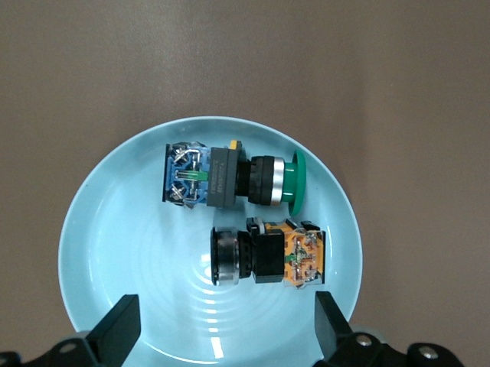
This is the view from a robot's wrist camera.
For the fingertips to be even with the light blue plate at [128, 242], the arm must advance 3.1 cm.
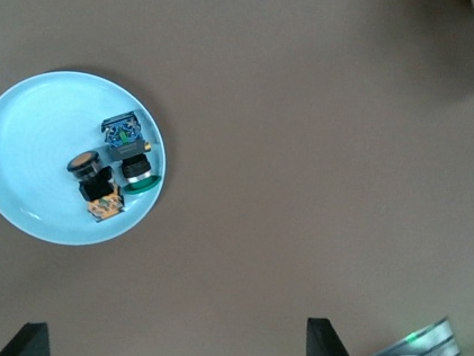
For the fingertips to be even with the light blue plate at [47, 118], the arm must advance 28.0 cm.
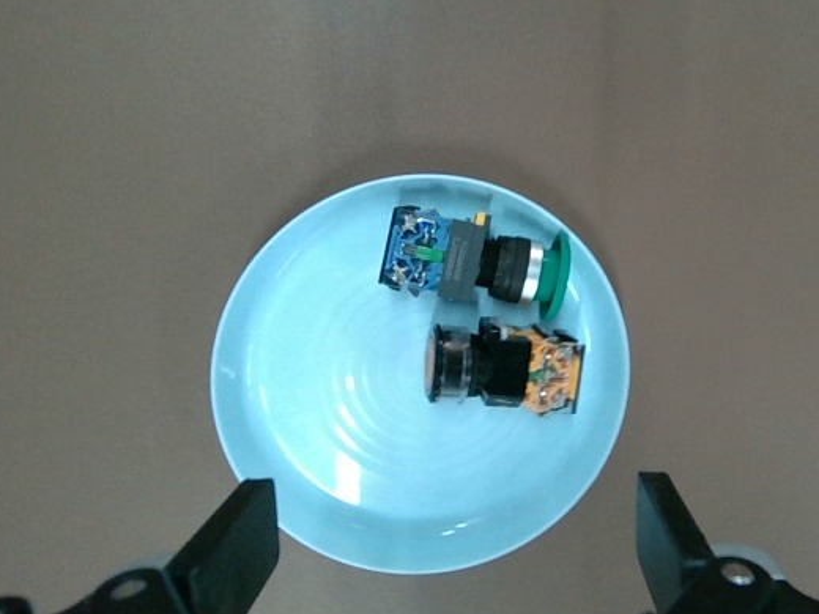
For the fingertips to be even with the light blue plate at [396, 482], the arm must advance 12.5 cm.
